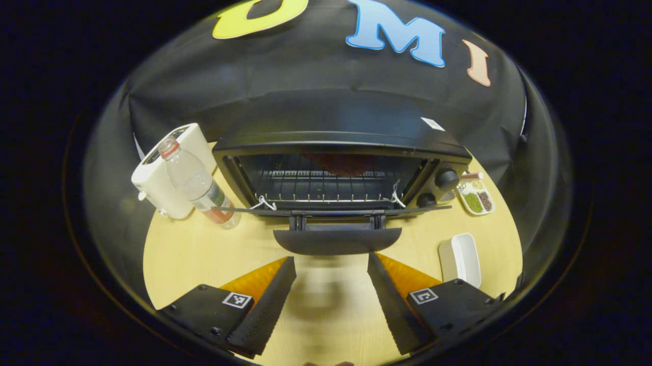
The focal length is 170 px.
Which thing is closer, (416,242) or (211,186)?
(211,186)

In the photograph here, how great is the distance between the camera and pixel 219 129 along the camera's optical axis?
0.505 m

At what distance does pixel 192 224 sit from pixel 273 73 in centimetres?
52.2

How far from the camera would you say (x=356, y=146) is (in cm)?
14.8

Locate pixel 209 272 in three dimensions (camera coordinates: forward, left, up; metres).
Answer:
(0.202, 0.218, -0.185)

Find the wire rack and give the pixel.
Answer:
[326, 185]

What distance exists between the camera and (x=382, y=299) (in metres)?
0.084

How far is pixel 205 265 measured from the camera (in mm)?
211

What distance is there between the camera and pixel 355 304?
7.27 inches

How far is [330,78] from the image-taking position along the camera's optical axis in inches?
15.67

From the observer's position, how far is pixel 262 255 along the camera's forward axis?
0.772ft

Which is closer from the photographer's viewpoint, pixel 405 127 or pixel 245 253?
pixel 405 127

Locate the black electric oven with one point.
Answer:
(341, 168)

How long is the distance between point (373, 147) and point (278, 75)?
1.482 ft

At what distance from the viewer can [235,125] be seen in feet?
0.580

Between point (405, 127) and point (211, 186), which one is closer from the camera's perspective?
point (405, 127)

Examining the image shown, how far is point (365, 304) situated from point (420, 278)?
170 millimetres

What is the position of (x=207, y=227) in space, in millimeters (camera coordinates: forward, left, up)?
(271, 257, -103)

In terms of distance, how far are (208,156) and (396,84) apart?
639mm
